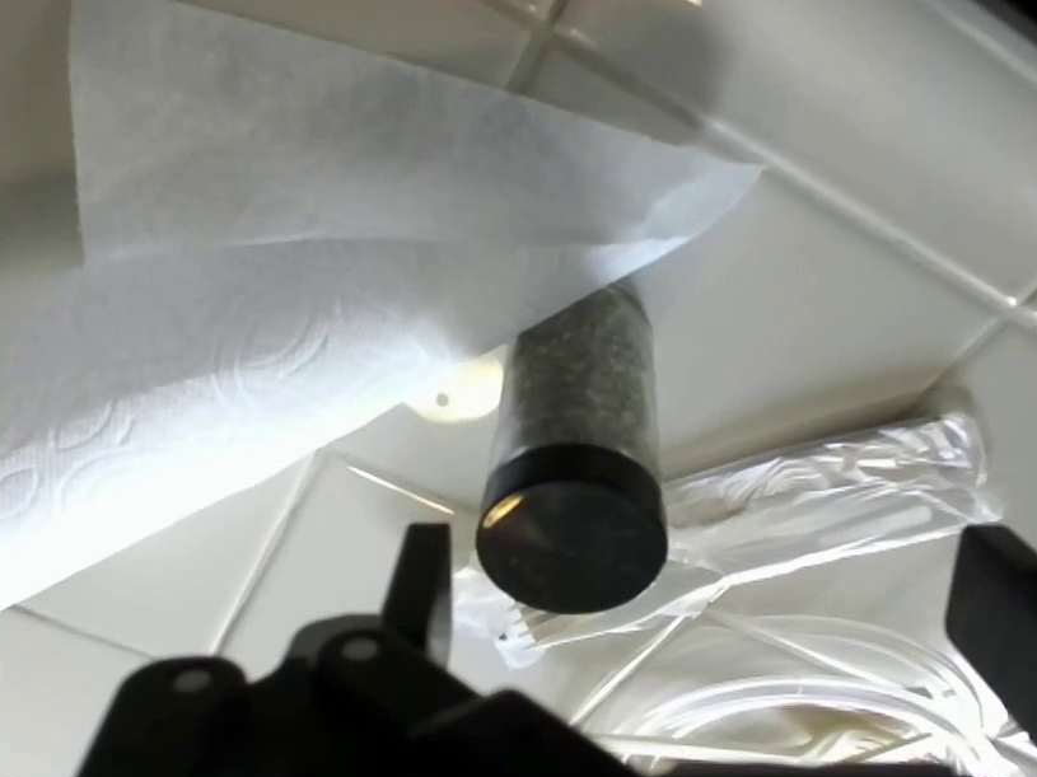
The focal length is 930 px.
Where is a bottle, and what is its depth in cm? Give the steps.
Location: (584, 406)
Opposite edges: (493, 456), (657, 443)
Span in the image = √((657 − 493)² + (456 − 443)²) = 165 px
Real span ≈ 3.9 cm
Distance = focal length × real span / span in the image = 930 × 3.9 / 165 = 22.0 cm
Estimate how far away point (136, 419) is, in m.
0.244
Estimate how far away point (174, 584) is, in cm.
37.2
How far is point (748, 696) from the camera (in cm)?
37.4
